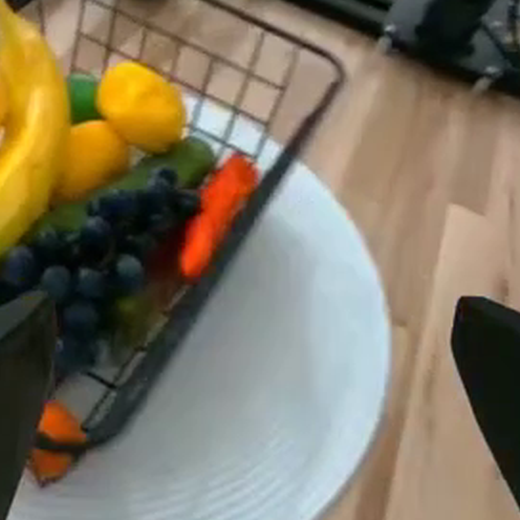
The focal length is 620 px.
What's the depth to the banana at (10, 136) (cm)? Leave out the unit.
34.4
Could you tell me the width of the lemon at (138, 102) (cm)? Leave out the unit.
6.4
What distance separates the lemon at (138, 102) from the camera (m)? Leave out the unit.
0.389
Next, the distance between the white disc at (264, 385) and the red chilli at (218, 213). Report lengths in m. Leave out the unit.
0.103
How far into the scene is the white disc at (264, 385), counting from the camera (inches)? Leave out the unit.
14.1
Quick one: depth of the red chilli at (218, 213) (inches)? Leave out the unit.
14.3
